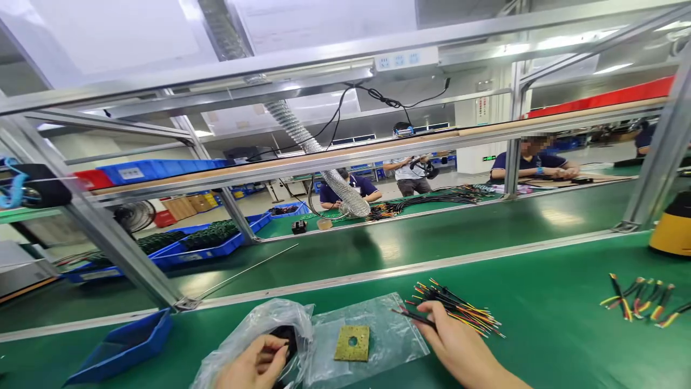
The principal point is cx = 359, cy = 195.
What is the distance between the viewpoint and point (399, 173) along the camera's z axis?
190.5 centimetres

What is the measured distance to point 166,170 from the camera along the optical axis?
466 millimetres

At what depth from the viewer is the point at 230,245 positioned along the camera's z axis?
3.027ft

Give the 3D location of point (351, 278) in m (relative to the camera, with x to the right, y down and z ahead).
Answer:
(-0.025, 0.356, 0.553)

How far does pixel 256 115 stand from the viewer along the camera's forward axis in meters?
0.779

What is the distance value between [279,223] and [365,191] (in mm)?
749

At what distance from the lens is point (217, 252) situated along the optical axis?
88.3cm

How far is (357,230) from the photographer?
3.080 feet

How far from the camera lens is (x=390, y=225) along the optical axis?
3.077 feet

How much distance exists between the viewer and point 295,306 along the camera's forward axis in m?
0.359

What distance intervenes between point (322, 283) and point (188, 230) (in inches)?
56.35

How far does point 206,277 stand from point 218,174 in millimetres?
650

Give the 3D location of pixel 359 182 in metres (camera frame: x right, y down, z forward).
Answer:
(0.003, -0.151, 1.459)

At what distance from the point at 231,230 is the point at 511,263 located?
1.394 metres

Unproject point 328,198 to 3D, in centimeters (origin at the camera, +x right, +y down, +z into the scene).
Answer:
(-26.7, 3.3, 148.7)

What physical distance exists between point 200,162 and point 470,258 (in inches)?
37.15

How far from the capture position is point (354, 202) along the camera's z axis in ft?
2.519
